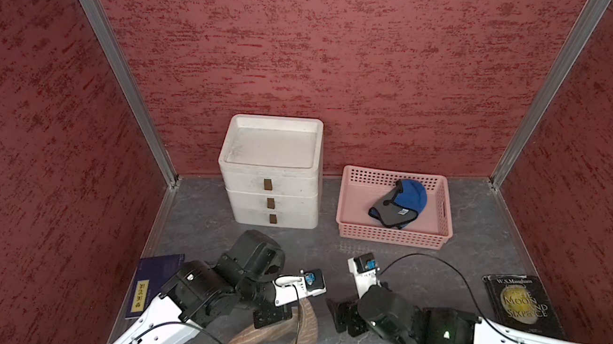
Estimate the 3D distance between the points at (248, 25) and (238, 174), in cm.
37.6
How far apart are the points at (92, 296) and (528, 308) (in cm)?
112.6
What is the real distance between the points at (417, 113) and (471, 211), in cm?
38.2
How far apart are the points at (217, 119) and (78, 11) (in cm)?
40.8
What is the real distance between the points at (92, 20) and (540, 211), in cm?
132.9
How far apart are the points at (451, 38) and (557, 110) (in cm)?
38.2
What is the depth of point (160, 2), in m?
0.82
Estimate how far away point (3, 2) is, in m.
0.60
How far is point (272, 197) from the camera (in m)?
0.98
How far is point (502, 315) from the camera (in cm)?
89.8
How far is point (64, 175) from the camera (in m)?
0.75
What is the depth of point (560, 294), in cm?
94.1
